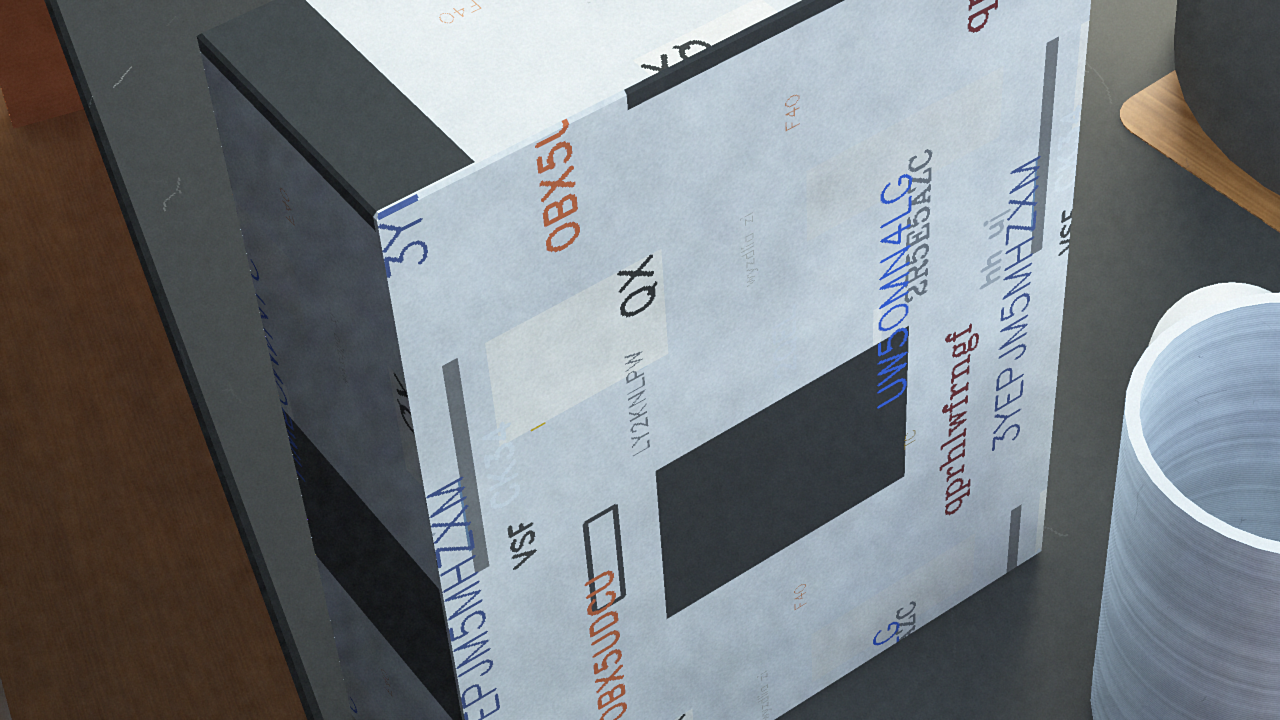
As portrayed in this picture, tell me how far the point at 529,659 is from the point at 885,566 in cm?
10.6

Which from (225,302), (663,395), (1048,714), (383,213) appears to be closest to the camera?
(383,213)

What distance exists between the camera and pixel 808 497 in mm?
565

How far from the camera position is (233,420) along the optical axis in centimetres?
69.3

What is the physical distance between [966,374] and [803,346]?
60 millimetres

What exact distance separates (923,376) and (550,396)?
0.359 feet

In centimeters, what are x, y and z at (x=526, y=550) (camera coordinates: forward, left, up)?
(51.3, 2.3, -3.8)

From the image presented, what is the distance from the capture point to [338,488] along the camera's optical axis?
1.752 ft

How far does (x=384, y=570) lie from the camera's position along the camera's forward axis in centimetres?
53.4

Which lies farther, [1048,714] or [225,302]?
[225,302]

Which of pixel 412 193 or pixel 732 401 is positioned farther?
pixel 732 401

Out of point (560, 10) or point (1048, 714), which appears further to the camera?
point (1048, 714)

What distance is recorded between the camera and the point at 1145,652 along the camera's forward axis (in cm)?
56.1

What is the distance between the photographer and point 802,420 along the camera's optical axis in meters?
0.545

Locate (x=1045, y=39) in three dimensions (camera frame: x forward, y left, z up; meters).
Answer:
(0.518, -0.082, 0.065)

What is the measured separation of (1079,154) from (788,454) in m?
0.235

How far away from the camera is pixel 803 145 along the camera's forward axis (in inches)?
19.31

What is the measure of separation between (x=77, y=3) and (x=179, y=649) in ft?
2.524

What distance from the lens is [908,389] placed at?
0.563 m

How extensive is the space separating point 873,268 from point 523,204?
0.103 m

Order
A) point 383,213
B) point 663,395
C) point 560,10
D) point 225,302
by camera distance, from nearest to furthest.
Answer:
point 383,213 → point 560,10 → point 663,395 → point 225,302

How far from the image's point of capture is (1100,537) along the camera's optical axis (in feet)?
2.125

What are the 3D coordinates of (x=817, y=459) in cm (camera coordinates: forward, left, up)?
(55.8, -3.9, -2.2)
